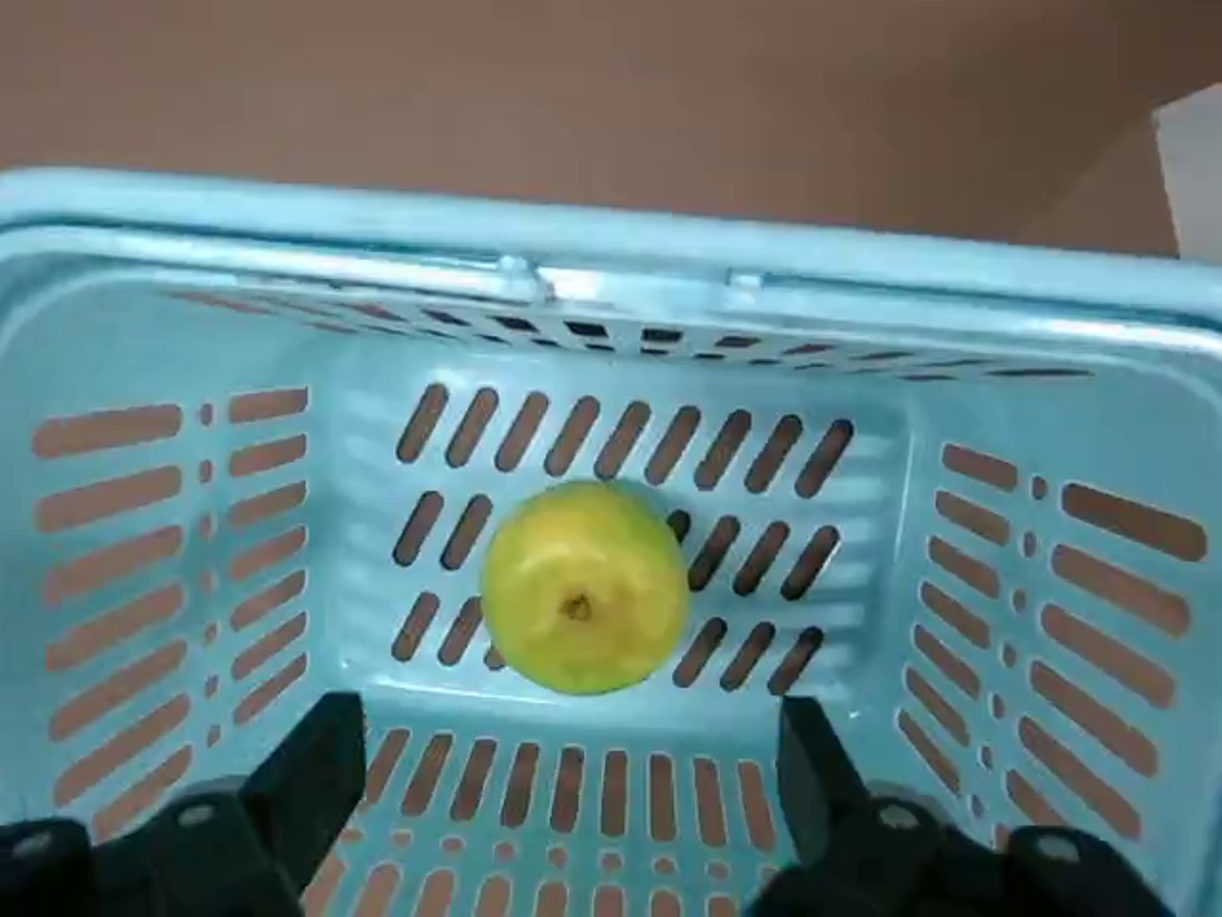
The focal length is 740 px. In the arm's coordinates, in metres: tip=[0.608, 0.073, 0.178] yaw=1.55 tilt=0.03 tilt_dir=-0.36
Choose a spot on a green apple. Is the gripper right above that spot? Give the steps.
Green apple: pixel (581, 585)
Where the gripper would land: (599, 562)
Error right in the picture ≈ -0.007 m
Error up in the picture ≈ -0.008 m
Picture right, in the arm's axes = (cos(yaw), sin(yaw)) = (cos(1.55), sin(1.55)) = (0.021, 1.000)
Picture up, in the arm's axes = (-sin(yaw), cos(yaw)) = (-1.000, 0.021)
Move = error right * picture right + error up * picture up = -0.007 * (0.021, 1.000) + (-0.008) * (-1.000, 0.021) = (0.008, -0.007) m
Target = tip + move = (0.608, 0.073) + (0.008, -0.007) = (0.616, 0.066) m
Length of the move = sqrt(0.008^2 + (-0.007)^2) = 0.011 m
Lined up (within 0.02 m)? 0.011 < 0.02, so yes
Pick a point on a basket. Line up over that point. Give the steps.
Basket: pixel (1070, 614)
Where the gripper would land: (599, 562)
Error right in the picture ≈ 0.142 m
Error up in the picture ≈ -0.003 m
Picture right, in the arm's axes = (cos(yaw), sin(yaw)) = (cos(1.55), sin(1.55)) = (0.021, 1.000)
Picture up, in the arm's axes = (-sin(yaw), cos(yaw)) = (-1.000, 0.021)
Move = error right * picture right + error up * picture up = 0.142 * (0.021, 1.000) + (-0.003) * (-1.000, 0.021) = (0.006, 0.142) m
Target = tip + move = (0.608, 0.073) + (0.006, 0.142) = (0.614, 0.215) m
Length of the move = sqrt(0.006^2 + 0.142^2) = 0.142 m
Lined up already (within 0.02 m)? 0.142 >= 0.02, so no
